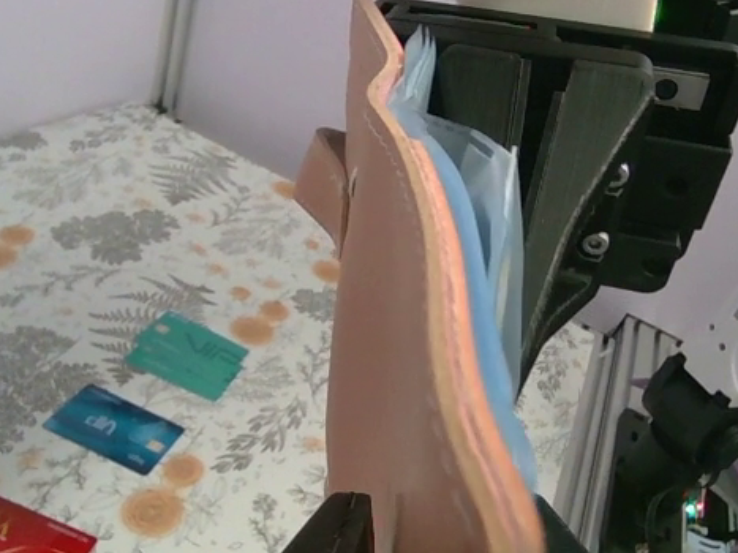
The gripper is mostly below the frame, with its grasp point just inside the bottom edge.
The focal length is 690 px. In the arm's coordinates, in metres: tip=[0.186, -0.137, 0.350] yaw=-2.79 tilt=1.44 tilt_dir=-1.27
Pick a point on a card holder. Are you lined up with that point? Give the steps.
Card holder: at (416, 452)
Going straight down, the gripper lands at: (439, 533)
Gap right in the picture ≈ -0.009 m
Gap up in the picture ≈ -0.003 m
Picture right, in the arm's axes = (cos(yaw), sin(yaw)) = (cos(-2.79), sin(-2.79)) = (-0.939, -0.344)
Picture up, in the arm's axes = (-sin(yaw), cos(yaw)) = (0.344, -0.939)
Move = gap right * picture right + gap up * picture up = -0.009 * (-0.939, -0.344) + (-0.003) * (0.344, -0.939) = (0.007, 0.006) m
Goal = tip + move = (0.186, -0.137) + (0.007, 0.006) = (0.193, -0.131) m
Length of the move = sqrt(0.007^2 + 0.006^2) = 0.009 m
Lined up (within 0.02 m)? 0.009 < 0.02, so yes
